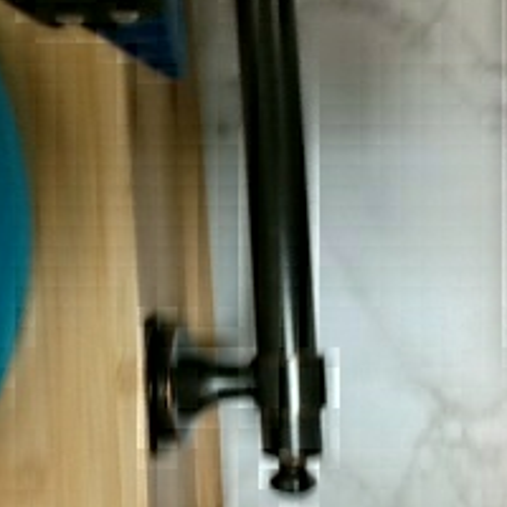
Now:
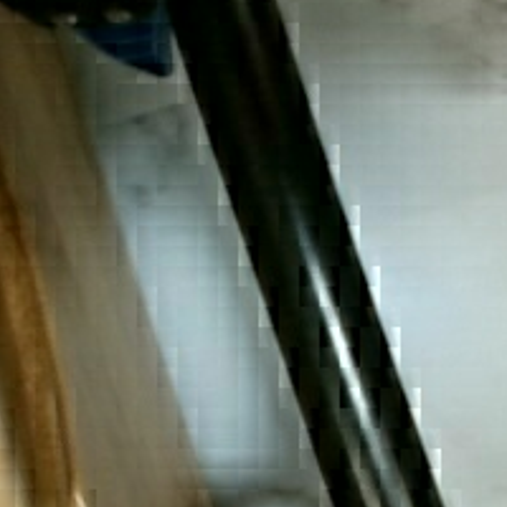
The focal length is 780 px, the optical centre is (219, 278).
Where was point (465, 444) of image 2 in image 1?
[397, 347]
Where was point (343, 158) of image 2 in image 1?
[365, 137]
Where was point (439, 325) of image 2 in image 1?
[400, 263]
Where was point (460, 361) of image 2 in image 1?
[408, 290]
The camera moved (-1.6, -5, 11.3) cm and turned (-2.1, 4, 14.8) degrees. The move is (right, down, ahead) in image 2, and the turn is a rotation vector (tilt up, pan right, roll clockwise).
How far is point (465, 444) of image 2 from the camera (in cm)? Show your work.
Match in image 1: (397, 347)
Lens distortion: small
With the camera's turn undone = (397, 347) rotated by (2.1, -4, -14.8) degrees = (349, 278)
Disparity in y = 278 - 444 = -166 px
Pixels from centre = 278 - 278 = 0 px
Depth = (focal length * move down - pixels from centre * move ahead) / disparity = (780 * (-5) - 0 * 11.3) / (-166) = (-3900 - 0) / (-166) = -3900 / (-166) = 23.5 cm
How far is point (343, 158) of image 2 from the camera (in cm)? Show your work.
Match in image 1: (365, 137)
Lens distortion: small
With the camera's turn undone = (365, 137) rotated by (2.1, -4, -14.8) degrees = (267, 83)
Disparity in x = 267 - 343 = -76 px
Pixels from centre = 267 - 219 = 48 px
Depth = (focal length * move right - pixels from centre * move ahead) / disparity = (780 * (-1.6) - 48 * 11.3) / (-76) = (-1248 - 542.4) / (-76) = -1790.4 / (-76) = 23.6 cm
